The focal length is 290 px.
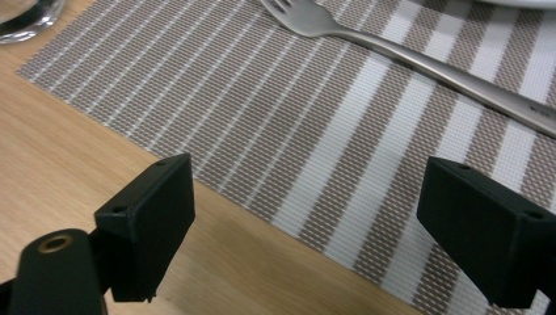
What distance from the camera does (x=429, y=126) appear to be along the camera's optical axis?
0.125 m

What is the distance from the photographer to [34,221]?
0.116 metres

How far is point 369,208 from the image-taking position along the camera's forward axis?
0.113m

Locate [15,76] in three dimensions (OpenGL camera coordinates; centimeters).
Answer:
(-13.4, 4.1, -14.4)

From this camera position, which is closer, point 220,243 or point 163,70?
point 220,243

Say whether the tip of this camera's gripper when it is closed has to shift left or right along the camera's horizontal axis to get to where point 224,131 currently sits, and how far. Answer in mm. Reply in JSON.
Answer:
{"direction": "left", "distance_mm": 32}

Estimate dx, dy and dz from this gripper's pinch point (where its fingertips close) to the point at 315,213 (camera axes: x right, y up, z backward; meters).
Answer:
(0.006, -0.016, 0.000)

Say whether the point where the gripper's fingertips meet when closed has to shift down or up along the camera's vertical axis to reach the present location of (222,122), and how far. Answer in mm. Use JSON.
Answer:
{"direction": "up", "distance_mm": 22}

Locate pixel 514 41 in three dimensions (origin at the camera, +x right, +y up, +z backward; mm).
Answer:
(118, 58, -141)

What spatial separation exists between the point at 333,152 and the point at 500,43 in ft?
0.343

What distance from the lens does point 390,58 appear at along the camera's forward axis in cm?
14.0

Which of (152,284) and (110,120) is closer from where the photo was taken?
(152,284)

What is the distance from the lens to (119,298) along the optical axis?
0.063 metres

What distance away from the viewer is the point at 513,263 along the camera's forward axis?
0.062 meters

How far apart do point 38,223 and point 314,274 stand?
0.368ft

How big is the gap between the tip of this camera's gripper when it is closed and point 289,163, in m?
0.010

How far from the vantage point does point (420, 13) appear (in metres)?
0.151

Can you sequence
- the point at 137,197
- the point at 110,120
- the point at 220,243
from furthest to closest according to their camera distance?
the point at 110,120 → the point at 220,243 → the point at 137,197

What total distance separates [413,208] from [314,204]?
39 millimetres

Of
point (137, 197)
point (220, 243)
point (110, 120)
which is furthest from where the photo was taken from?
point (110, 120)

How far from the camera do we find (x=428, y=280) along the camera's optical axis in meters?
0.102

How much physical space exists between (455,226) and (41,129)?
17.1 centimetres

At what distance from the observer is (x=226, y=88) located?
137 mm

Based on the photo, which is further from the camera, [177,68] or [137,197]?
[177,68]

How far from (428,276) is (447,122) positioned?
0.066 metres

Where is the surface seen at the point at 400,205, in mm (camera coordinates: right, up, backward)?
(49, -19, -113)

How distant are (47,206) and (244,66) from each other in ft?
0.347
